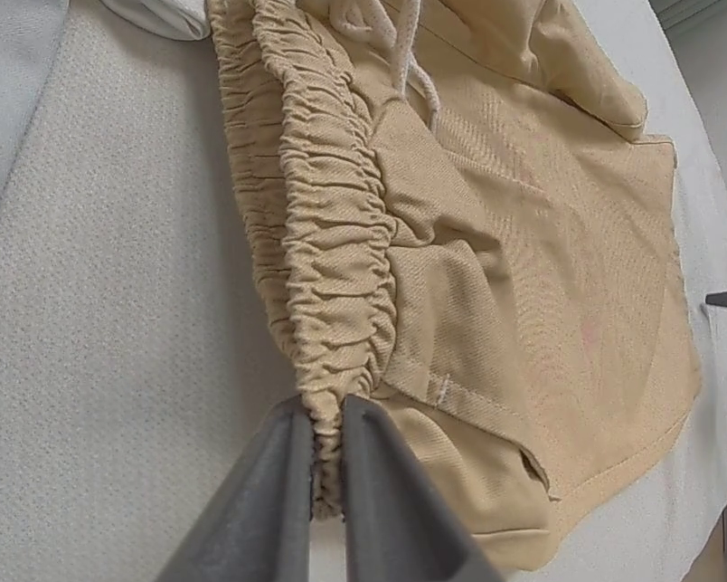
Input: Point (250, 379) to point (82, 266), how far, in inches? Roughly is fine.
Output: About 2 in
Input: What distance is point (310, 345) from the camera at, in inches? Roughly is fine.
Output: About 4 in
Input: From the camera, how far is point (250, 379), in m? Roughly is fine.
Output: About 0.13 m
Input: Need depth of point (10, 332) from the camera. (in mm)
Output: About 91 mm
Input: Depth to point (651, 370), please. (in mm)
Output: About 316 mm
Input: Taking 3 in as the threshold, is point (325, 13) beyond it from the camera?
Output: Yep
